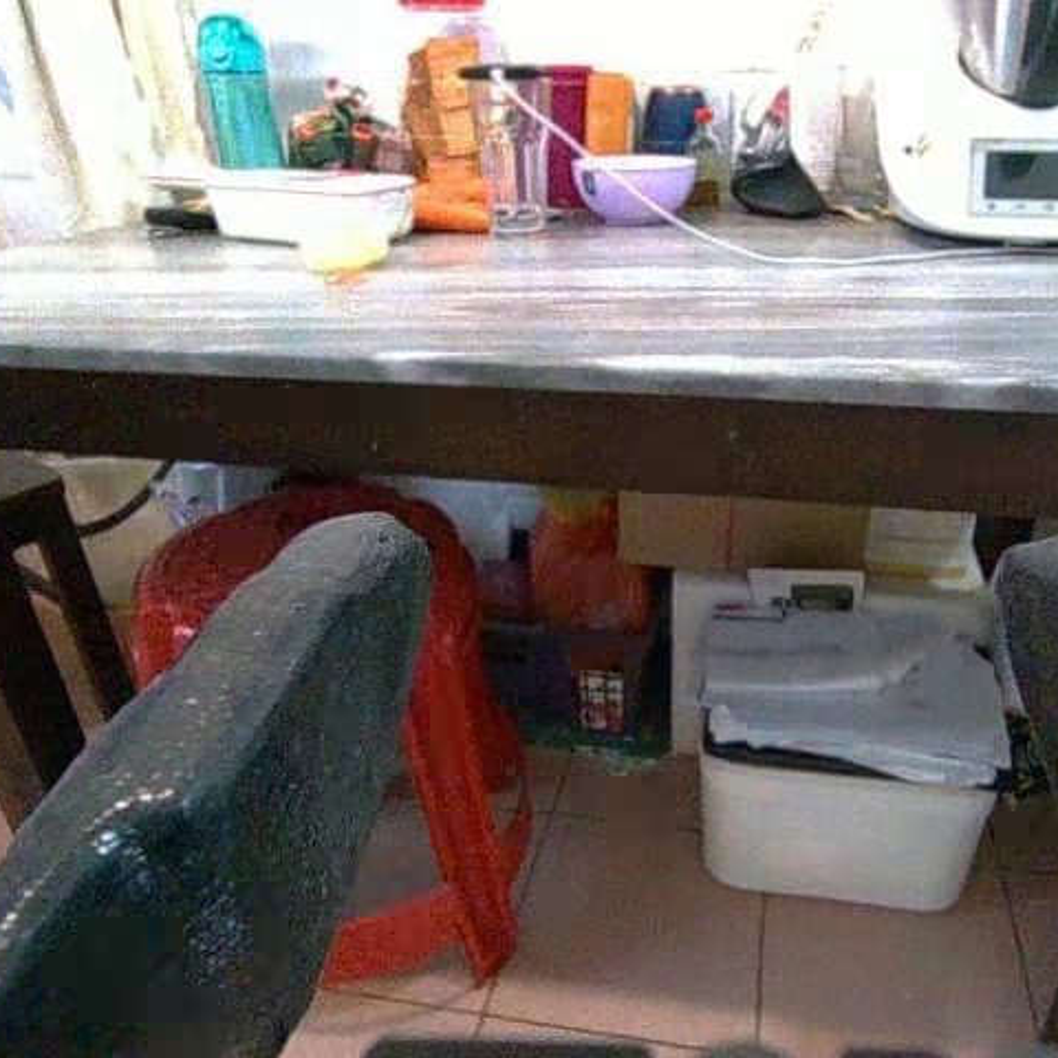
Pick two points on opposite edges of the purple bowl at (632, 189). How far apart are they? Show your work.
Actual size ≈ 11.9 cm
Endpoints: (578, 189), (691, 189)
Apparent size = 691 − 578 = 113 px
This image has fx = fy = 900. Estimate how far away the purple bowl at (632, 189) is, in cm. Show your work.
Depth = focal length × actual size ÷ apparent size = 900 × 11.9 ÷ 113 = 94.8 cm
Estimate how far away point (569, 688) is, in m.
1.238
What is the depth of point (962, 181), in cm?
81.8
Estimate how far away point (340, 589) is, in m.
0.080
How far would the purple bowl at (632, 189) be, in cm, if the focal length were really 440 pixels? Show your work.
Depth = focal length × actual size ÷ apparent size = 440 × 11.9 ÷ 113 = 46.3 cm
